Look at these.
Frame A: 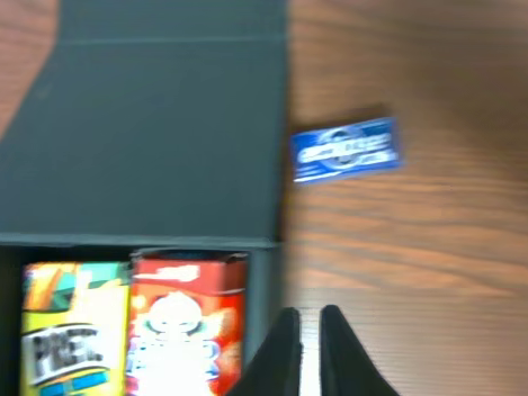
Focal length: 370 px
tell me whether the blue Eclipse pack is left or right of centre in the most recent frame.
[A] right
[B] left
A
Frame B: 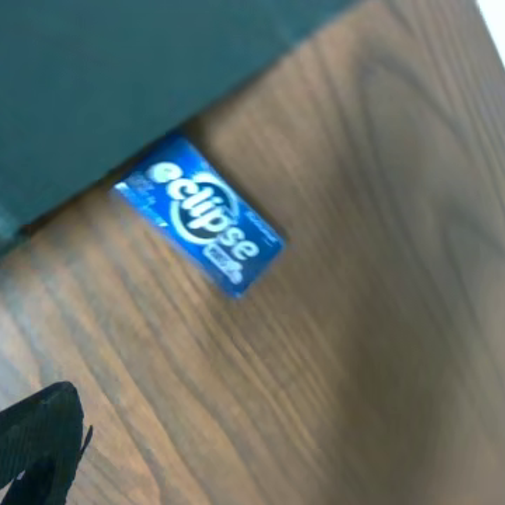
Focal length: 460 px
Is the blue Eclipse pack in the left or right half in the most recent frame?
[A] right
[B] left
B
